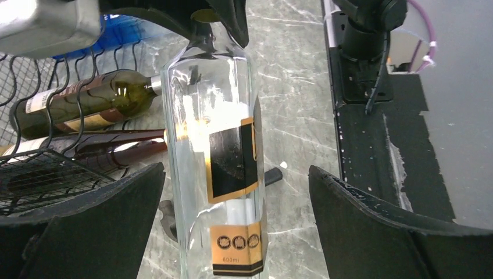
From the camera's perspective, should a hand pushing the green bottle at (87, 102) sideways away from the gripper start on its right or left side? Right.
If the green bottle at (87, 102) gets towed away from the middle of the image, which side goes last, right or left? Right.
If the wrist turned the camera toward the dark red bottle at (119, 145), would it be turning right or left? Left.
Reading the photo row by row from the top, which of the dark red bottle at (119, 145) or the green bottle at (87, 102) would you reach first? The green bottle.
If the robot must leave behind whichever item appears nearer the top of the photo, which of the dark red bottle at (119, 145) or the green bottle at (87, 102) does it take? The dark red bottle.
